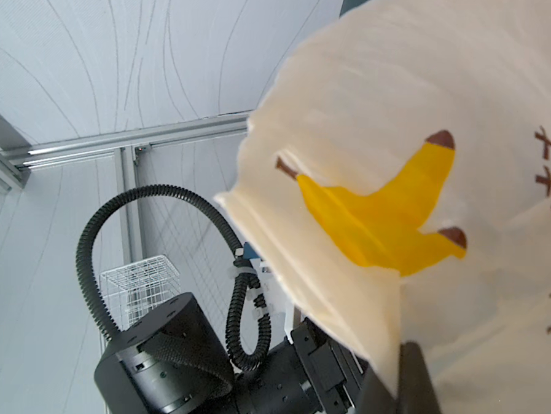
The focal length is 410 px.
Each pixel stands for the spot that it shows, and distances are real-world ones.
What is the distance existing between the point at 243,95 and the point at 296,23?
21.6 cm

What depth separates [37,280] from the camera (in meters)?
0.864

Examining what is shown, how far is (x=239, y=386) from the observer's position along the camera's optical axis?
350mm

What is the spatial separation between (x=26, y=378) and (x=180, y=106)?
46.6 cm

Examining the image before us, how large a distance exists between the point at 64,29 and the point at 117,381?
1.618 feet

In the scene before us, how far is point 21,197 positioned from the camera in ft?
2.986

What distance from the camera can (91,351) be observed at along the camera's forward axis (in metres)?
0.825

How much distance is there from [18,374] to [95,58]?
0.474 metres

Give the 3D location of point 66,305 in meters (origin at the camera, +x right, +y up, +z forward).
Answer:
(-0.331, -0.142, 0.851)

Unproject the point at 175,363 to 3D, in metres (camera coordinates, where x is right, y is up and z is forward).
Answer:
(-0.062, -0.097, 0.335)

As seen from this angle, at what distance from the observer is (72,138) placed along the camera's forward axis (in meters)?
0.912

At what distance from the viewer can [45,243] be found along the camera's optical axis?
88.5 centimetres

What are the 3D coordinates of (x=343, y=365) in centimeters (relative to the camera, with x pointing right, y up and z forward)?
(5.2, -10.5, 31.8)

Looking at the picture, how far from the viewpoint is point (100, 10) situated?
62.2 cm

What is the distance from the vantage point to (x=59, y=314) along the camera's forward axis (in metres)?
0.846

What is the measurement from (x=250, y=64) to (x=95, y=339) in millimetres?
505

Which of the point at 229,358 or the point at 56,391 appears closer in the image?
the point at 229,358

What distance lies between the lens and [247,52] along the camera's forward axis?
0.752m

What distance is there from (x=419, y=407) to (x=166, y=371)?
284 millimetres
